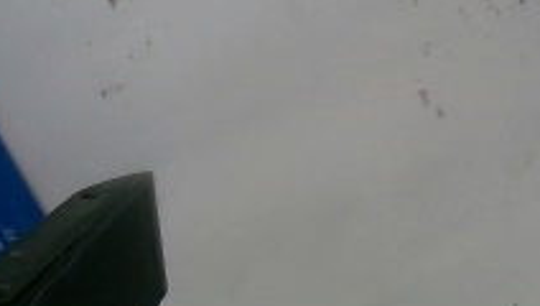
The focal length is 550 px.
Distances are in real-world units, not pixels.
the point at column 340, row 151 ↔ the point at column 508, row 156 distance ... 7.6 centimetres
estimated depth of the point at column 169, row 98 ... 25.9 centimetres
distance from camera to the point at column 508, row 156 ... 23.7 centimetres
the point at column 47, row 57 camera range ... 26.5 centimetres
